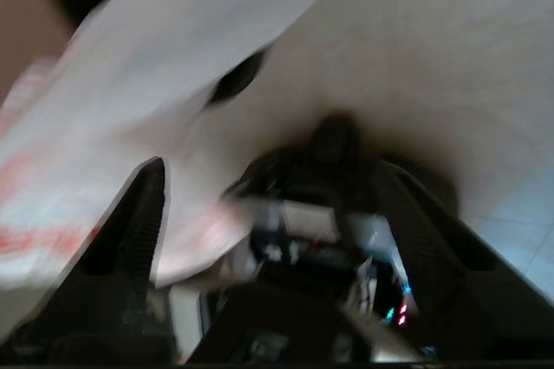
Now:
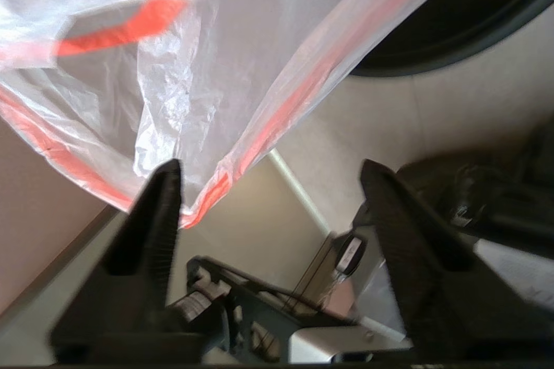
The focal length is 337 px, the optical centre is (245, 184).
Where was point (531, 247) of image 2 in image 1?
[312, 203]
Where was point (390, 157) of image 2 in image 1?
[247, 158]
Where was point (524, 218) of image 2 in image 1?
[309, 187]
